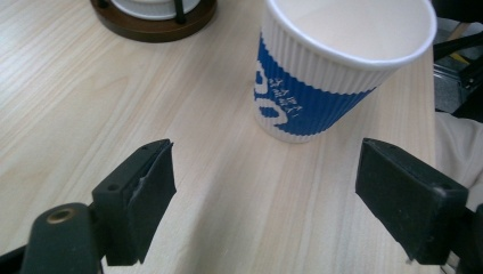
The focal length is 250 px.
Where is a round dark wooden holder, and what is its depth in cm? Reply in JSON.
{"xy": [145, 31], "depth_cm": 18.9}
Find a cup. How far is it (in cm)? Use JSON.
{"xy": [311, 53], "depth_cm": 9.3}
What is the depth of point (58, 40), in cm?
18.7
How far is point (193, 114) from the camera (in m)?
0.172
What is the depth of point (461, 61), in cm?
127.1
